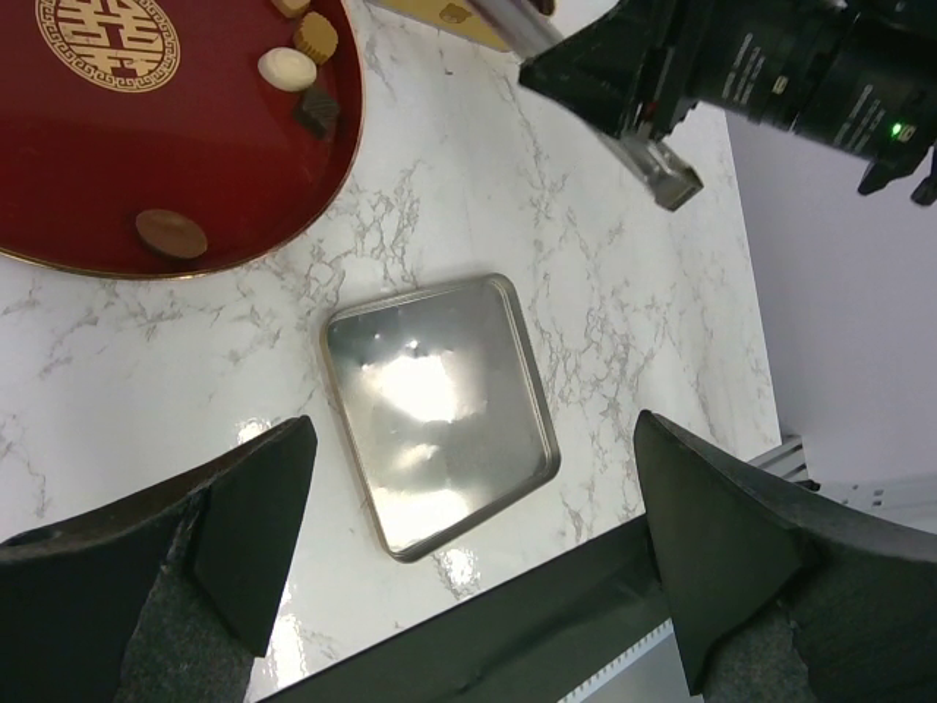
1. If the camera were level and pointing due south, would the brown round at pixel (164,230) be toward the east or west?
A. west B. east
B
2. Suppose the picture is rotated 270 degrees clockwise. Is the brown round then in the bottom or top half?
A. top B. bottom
B
